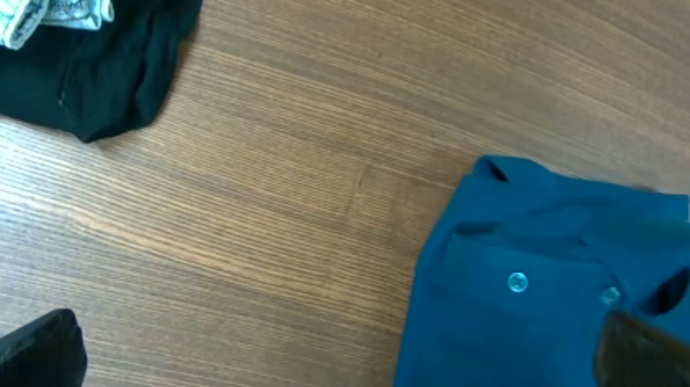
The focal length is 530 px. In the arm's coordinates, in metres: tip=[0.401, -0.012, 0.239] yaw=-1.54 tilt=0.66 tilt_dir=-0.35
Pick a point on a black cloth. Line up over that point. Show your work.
Black cloth: at (133, 36)
Going straight down, the gripper lands at: (230, 260)
Error right in the image ≈ -0.063 m
Error up in the image ≈ 0.130 m
Image right, in the arm's axes = (cos(yaw), sin(yaw)) = (cos(-1.54), sin(-1.54)) = (0.031, -1.000)
Image up, in the arm's axes = (-sin(yaw), cos(yaw)) = (1.000, 0.031)
Move = error right · image right + error up · image up = -0.063 · (0.031, -1.000) + 0.130 · (1.000, 0.031) = (0.128, 0.067) m
Target = tip + move = (0.401, -0.012) + (0.128, 0.067) = (0.529, 0.055) m
Distance to move = √(0.128² + 0.067²) = 0.144 m
Lined up already (within 0.02 m)? 0.144 ≥ 0.02, so no
